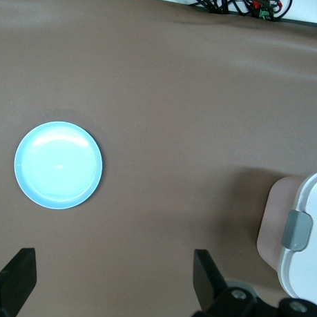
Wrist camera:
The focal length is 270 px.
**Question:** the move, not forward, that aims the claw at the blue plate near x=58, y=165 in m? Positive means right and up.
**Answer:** -0.147, +0.021

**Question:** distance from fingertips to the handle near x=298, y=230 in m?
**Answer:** 0.395

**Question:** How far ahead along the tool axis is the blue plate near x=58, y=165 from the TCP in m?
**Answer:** 0.414

